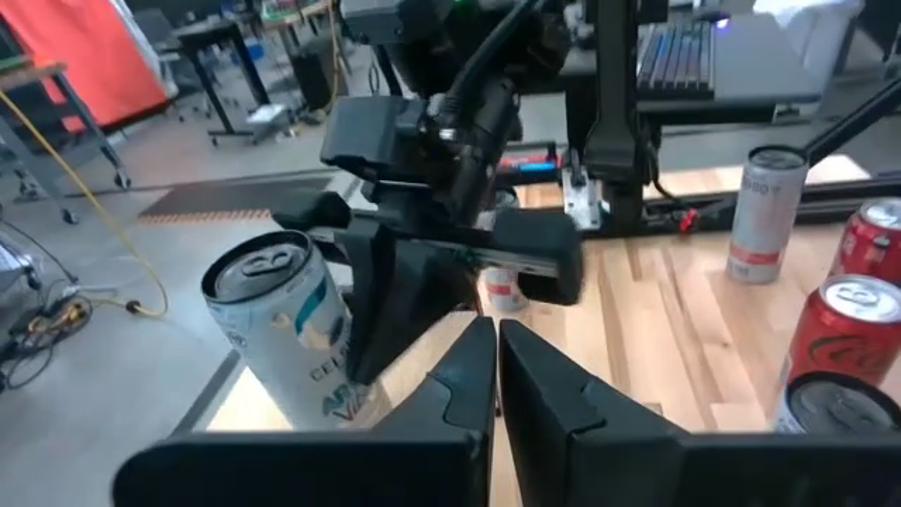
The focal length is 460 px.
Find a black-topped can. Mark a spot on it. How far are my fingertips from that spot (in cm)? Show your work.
Where the fingertips would meet: at (496, 337), depth ≈ 11.0 cm
Black-topped can: at (276, 304), depth ≈ 19.7 cm
Forward = object depth − fingertip depth = 19.7 − 11.0 = 8.7 cm
Right of the fingertips ≈ -8.7 cm
Down from the fingertips ≈ 0.1 cm
Straight-line distance = √(forward² + right² + down²) = √(8.7² + (-8.7)² + 0.1²) = 12.3 cm
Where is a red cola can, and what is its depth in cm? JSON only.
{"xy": [846, 342], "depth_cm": 35.0}
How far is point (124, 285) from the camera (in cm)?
245.6
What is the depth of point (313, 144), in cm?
360.4
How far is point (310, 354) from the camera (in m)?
0.215
